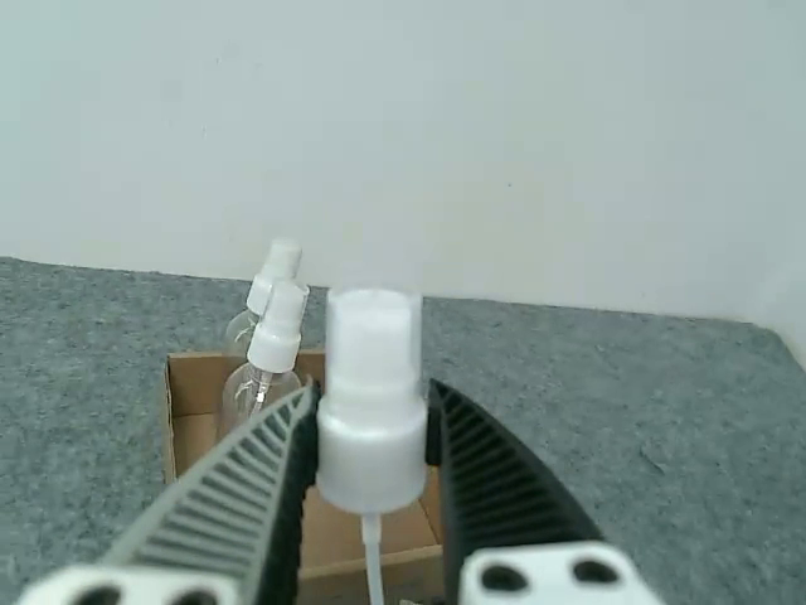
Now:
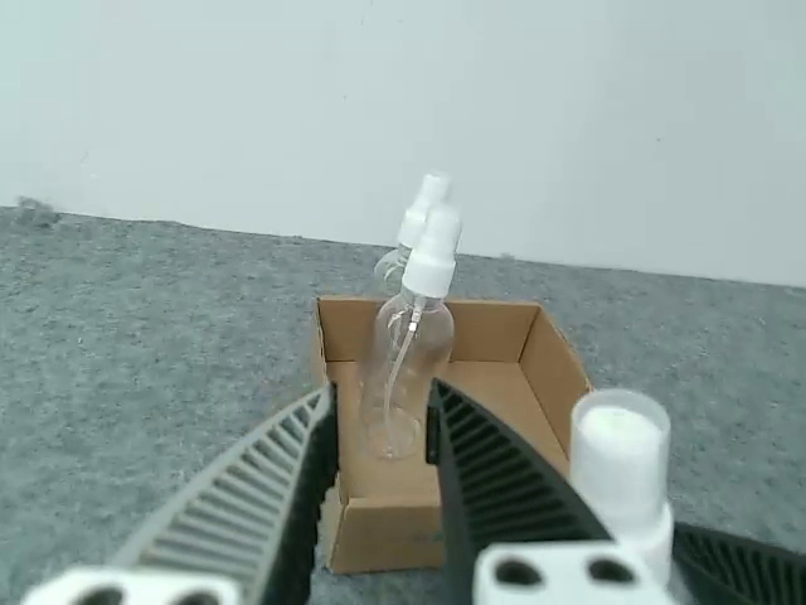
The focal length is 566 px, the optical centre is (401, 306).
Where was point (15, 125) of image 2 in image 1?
out of view
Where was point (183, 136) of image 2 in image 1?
[21, 161]
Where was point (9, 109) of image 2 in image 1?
out of view
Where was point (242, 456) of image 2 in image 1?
on the gripper
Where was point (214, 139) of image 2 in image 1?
[59, 164]
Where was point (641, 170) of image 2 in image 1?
[497, 210]
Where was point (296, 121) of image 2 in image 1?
[152, 150]
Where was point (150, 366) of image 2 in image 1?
out of view
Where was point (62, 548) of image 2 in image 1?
out of view
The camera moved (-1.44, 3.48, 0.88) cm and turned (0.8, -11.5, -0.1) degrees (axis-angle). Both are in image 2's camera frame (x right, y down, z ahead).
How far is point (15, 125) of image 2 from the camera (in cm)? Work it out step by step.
Match in image 1: out of view, so can't triangulate
Estimated depth ≈ 44.0 cm
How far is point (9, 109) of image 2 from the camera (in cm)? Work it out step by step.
Match in image 1: out of view, so can't triangulate
Estimated depth ≈ 43.2 cm
